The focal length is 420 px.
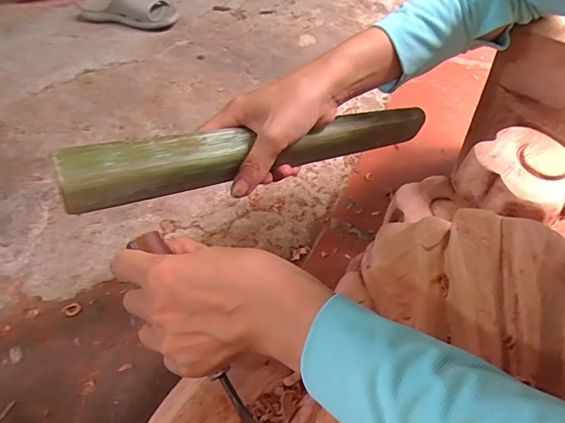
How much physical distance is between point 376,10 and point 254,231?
0.822 meters

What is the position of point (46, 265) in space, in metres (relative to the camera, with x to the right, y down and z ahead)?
(-0.341, 0.078, 0.604)

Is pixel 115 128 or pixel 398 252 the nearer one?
pixel 398 252

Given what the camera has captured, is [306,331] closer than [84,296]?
Yes

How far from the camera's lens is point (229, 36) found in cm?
104.1

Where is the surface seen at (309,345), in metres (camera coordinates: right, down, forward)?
(0.013, 0.065, 0.203)

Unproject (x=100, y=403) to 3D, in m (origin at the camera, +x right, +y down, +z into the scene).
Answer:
(-0.208, 0.219, 0.479)

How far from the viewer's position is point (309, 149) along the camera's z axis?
361mm

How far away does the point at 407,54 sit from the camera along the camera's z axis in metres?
0.339

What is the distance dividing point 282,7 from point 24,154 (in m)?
0.757

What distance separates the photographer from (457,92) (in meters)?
0.843

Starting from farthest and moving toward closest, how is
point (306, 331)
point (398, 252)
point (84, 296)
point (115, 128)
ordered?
point (115, 128), point (84, 296), point (398, 252), point (306, 331)

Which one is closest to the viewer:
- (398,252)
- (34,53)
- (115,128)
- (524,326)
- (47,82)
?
(524,326)

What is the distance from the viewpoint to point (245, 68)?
3.014 feet

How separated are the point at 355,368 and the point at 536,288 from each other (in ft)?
0.467

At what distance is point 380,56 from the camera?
332 millimetres

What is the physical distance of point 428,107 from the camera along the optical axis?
2.715 ft

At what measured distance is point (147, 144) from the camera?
0.298 metres

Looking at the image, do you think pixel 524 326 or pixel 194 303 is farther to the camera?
pixel 524 326

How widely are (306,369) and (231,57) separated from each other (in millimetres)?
886

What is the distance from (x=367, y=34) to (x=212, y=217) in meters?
0.389

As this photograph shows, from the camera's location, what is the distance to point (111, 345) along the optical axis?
0.521 metres

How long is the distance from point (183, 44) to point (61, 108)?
13.15 inches
